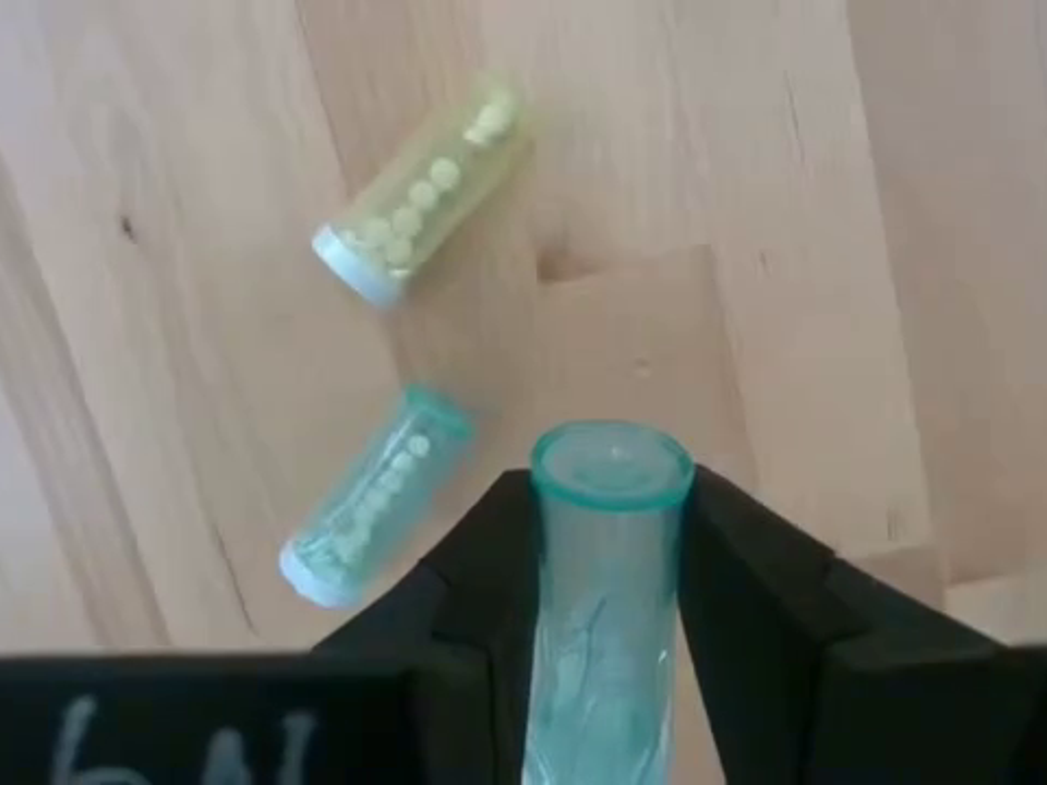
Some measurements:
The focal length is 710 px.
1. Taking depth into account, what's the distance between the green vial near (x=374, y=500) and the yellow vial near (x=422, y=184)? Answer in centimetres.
about 9.3 cm
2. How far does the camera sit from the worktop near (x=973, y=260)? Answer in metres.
about 0.194 m
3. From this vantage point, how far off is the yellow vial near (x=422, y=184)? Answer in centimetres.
about 19.5 cm
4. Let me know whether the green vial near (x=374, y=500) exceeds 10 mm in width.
yes
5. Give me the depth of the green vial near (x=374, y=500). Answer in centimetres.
about 21.4 cm
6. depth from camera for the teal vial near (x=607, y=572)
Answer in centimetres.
about 9.4 cm
